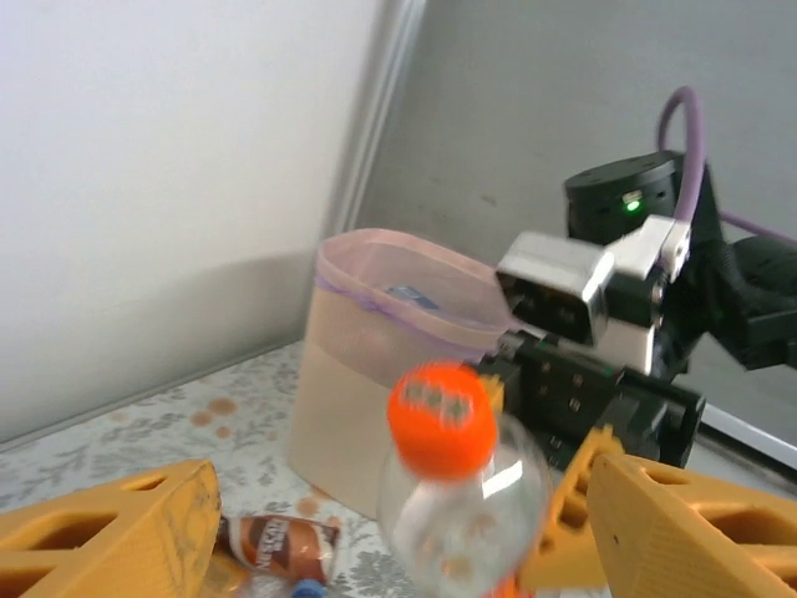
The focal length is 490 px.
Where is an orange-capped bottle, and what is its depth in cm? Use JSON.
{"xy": [466, 479], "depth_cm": 14.5}
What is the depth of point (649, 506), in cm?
7.2
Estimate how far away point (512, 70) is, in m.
0.768
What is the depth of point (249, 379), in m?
0.795
